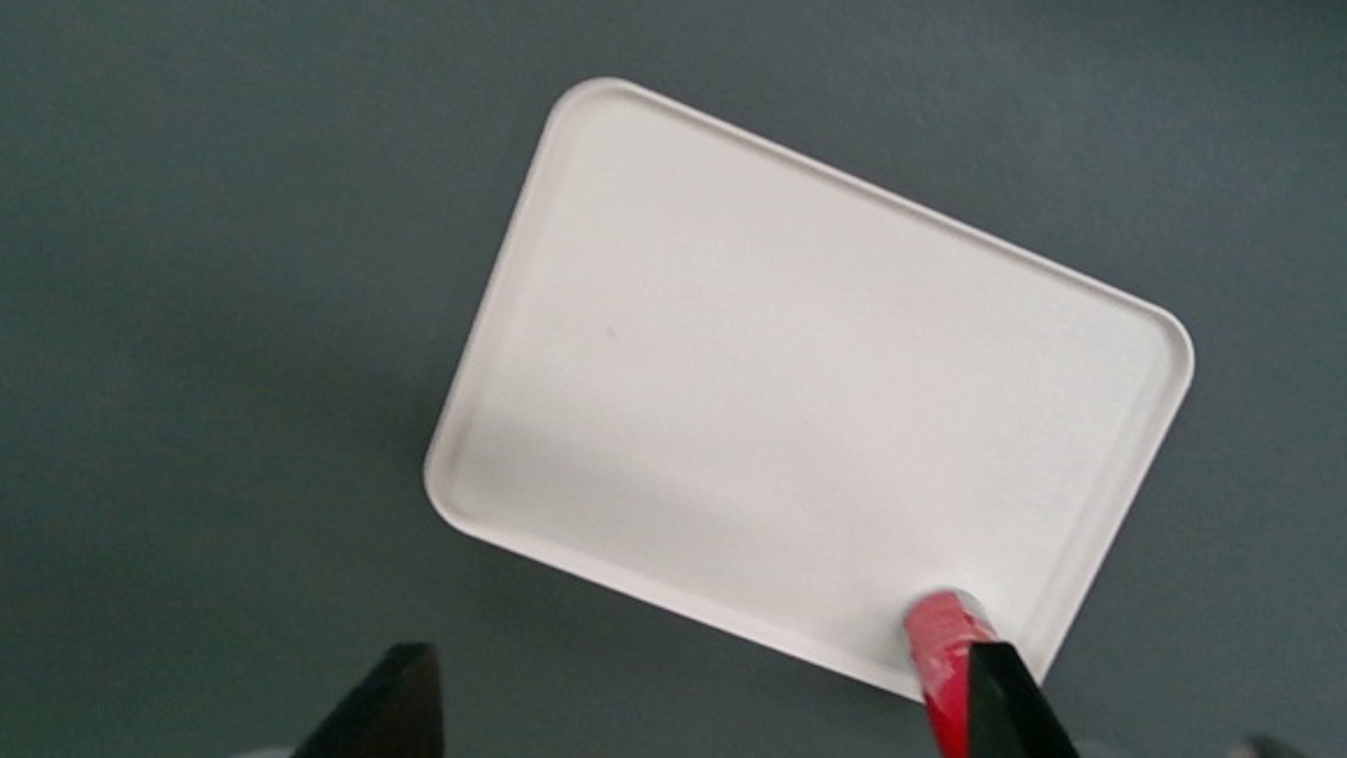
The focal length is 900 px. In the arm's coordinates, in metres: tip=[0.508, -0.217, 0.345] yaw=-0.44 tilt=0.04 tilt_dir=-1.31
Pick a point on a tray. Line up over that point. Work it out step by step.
Tray: at (787, 397)
Spot straight below the gripper: (720, 351)
Offset right in the picture ≈ 0.036 m
Offset up in the picture ≈ -0.027 m
Picture right, in the arm's axes = (cos(yaw), sin(yaw)) = (cos(-0.44), sin(-0.44)) = (0.905, -0.426)
Picture up, in the arm's axes = (-sin(yaw), cos(yaw)) = (0.426, 0.905)
Move = offset right · picture right + offset up · picture up = 0.036 · (0.905, -0.426) + (-0.027) · (0.426, 0.905) = (0.021, -0.040) m
Target = tip + move = (0.508, -0.217) + (0.021, -0.040) = (0.529, -0.257) m
Distance to move = √(0.021² + (-0.040)²) = 0.045 m
Lined up already (within 0.02 m)? 0.045 ≥ 0.02, so no
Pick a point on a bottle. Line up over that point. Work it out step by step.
Bottle: at (944, 647)
Spot straight below the gripper: (720, 351)
Offset right in the picture ≈ 0.111 m
Offset up in the picture ≈ -0.147 m
Picture right, in the arm's axes = (cos(yaw), sin(yaw)) = (cos(-0.44), sin(-0.44)) = (0.905, -0.426)
Picture up, in the arm's axes = (-sin(yaw), cos(yaw)) = (0.426, 0.905)
Move = offset right · picture right + offset up · picture up = 0.111 · (0.905, -0.426) + (-0.147) · (0.426, 0.905) = (0.038, -0.180) m
Target = tip + move = (0.508, -0.217) + (0.038, -0.180) = (0.546, -0.397) m
Distance to move = √(0.038² + (-0.180)²) = 0.184 m
Lined up already (within 0.02 m)? 0.184 ≥ 0.02, so no
